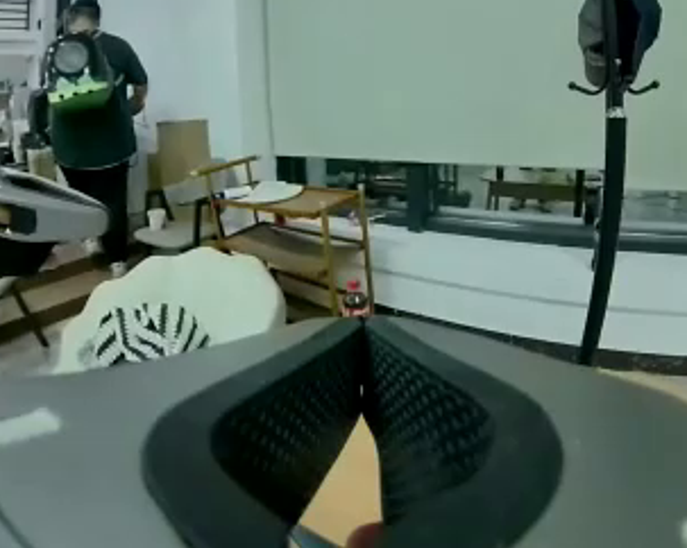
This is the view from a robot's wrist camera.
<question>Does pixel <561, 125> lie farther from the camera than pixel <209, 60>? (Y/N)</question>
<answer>N</answer>
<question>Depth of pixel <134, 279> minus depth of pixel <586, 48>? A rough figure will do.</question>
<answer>approx. 0.8 m</answer>
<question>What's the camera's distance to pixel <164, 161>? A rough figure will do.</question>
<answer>approx. 2.3 m</answer>
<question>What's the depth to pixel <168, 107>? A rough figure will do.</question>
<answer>approx. 2.1 m</answer>
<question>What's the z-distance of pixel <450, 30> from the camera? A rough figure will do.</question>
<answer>approx. 1.1 m</answer>
